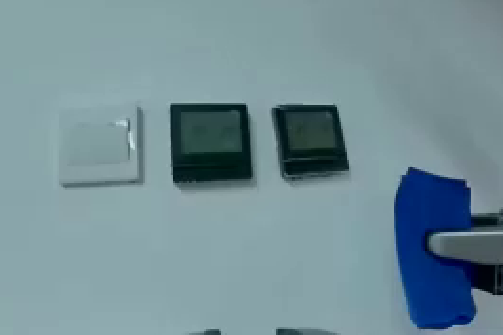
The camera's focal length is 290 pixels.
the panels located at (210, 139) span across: 8.8 cm.
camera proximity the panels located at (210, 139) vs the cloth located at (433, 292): The cloth.
